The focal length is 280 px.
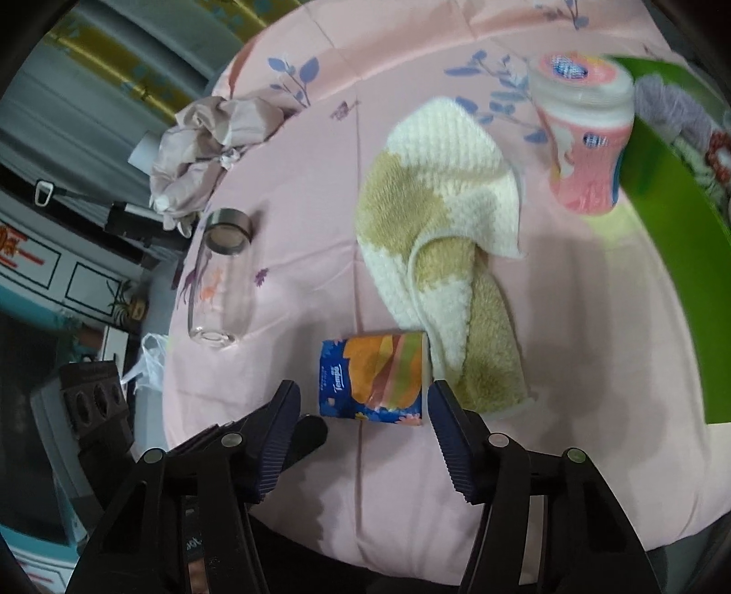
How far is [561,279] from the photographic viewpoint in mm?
148

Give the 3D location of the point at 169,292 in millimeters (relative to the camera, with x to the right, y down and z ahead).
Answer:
(-1317, -138, 1589)

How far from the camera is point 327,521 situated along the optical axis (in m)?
0.170

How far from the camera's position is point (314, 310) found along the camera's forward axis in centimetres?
24.6

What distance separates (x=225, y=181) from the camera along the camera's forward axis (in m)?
0.492

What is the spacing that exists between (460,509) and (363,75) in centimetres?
64.1

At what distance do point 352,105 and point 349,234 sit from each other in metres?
0.267

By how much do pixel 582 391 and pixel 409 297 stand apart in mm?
123

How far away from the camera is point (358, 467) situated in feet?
0.579

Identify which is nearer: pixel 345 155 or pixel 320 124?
pixel 345 155

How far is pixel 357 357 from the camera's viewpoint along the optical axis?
0.168 metres

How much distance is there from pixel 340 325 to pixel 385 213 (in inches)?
3.90

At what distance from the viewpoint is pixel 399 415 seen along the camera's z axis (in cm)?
14.5

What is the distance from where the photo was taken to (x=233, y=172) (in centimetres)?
48.6

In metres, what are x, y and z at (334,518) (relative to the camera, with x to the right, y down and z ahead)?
(-0.021, 0.154, 0.169)

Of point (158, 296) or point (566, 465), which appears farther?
point (158, 296)

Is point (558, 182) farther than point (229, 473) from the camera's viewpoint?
Yes
